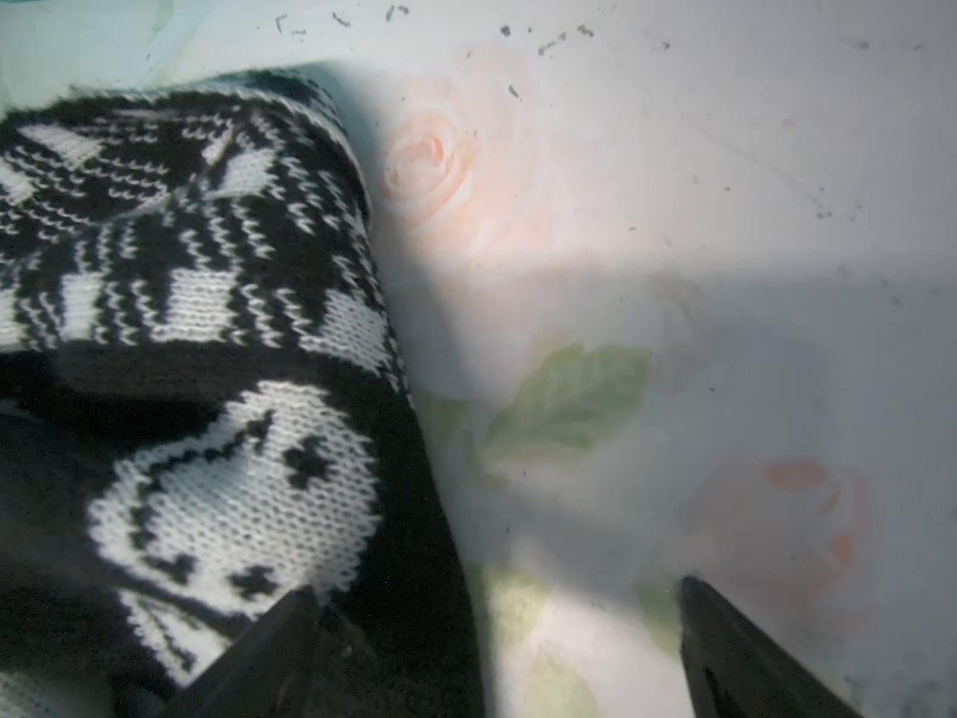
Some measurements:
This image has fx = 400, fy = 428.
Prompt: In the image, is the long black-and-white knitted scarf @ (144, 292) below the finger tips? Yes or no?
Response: No

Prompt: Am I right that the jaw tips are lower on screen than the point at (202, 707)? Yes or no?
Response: No

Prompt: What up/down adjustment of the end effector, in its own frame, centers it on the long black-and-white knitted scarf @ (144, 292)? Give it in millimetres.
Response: 54 up

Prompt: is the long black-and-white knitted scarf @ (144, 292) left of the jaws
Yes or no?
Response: Yes

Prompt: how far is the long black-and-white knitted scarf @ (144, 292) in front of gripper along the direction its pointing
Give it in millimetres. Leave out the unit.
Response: 51

